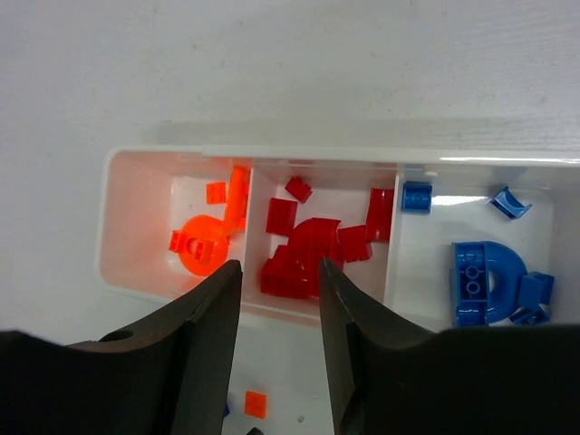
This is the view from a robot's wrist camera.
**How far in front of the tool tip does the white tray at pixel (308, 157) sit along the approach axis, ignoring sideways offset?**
Projected onto the approach axis, the distance from the fingertips to the white tray at pixel (308, 157) comes to 2.4 inches.

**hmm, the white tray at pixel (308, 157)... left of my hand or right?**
With respect to the fingers, the white tray at pixel (308, 157) is located on the right.

